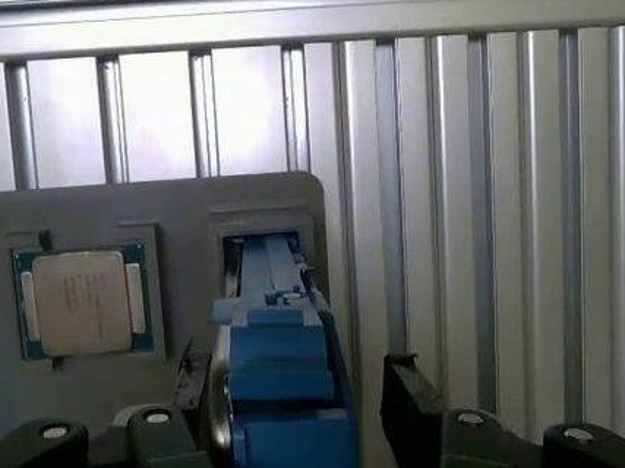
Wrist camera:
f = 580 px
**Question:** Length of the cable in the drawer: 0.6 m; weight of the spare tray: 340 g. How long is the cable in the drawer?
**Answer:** The cable in the drawer is 0.6 m long.

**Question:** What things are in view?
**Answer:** A processor chip, grey holder, blue device, ridged metal surface, black gripper fingers

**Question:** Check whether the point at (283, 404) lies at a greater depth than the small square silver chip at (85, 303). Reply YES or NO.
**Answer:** NO

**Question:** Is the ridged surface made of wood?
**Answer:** No, it looks like metal.

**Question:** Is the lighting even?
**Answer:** No, there's bright glare at the upper left.

